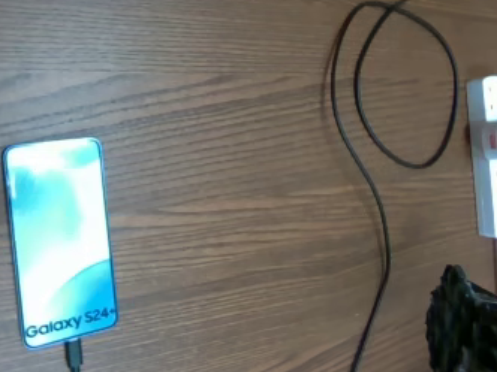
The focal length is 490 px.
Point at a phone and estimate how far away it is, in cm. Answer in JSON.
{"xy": [51, 169], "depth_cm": 38.3}
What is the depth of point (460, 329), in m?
0.089
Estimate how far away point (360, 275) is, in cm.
53.5
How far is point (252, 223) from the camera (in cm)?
47.5
